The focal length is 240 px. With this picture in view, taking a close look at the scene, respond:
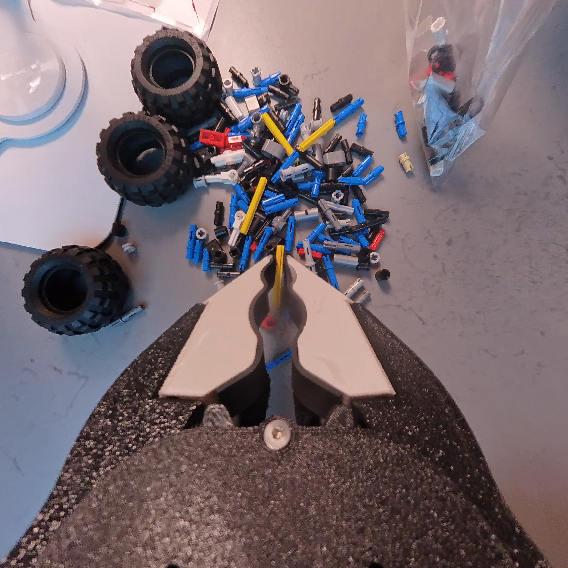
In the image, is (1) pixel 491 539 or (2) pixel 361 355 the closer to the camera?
(1) pixel 491 539

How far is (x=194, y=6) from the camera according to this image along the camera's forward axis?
17.2 cm

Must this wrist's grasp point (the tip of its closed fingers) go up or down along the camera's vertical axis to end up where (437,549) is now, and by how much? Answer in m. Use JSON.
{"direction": "down", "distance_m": 0.057}

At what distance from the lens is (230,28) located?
0.174 m

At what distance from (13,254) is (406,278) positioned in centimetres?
27.6

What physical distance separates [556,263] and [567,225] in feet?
0.088

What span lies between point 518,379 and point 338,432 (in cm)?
17.6

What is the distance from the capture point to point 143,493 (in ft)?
0.143

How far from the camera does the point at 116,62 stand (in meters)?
0.171

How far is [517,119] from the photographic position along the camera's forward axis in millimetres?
164

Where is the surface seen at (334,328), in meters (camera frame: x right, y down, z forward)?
(0.018, 0.016, 0.085)

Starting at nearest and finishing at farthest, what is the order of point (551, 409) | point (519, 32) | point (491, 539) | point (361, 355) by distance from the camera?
point (491, 539)
point (361, 355)
point (519, 32)
point (551, 409)

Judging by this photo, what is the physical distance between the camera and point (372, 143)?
6.56 inches

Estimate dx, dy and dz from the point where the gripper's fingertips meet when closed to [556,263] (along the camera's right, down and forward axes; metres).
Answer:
(0.180, 0.001, 0.005)

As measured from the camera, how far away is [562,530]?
0.148m

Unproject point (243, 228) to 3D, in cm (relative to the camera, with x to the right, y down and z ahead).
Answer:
(-2.6, -3.6, 15.3)

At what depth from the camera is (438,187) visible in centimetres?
16.3

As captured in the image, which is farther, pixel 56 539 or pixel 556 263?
pixel 556 263

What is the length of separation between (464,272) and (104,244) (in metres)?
0.250

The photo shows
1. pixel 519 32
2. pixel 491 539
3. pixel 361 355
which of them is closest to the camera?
pixel 491 539

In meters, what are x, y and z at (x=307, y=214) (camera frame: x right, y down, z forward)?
(0.016, -0.047, 0.160)

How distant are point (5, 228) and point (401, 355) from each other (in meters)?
0.257

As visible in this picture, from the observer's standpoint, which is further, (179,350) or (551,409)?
(551,409)

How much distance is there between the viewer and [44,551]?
0.039 meters

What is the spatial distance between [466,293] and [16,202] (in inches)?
12.49

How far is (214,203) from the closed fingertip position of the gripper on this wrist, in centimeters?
6.7

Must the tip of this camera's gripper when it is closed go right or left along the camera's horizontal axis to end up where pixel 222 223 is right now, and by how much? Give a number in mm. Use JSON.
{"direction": "left", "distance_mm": 43}
